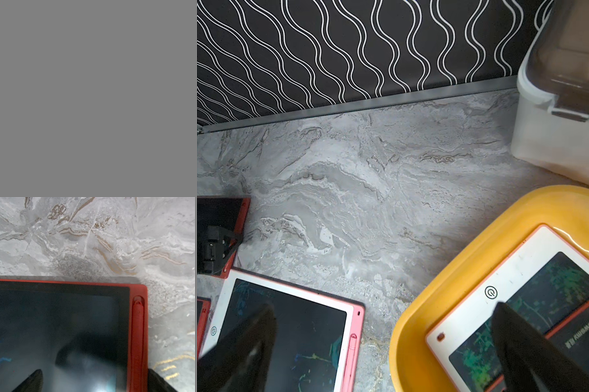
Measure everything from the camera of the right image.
the larger white-framed tablet near (471,306) left/right from fingers ... 10 cm right.
the larger white-framed tablet near (471,306) range from camera ... 26 cm.
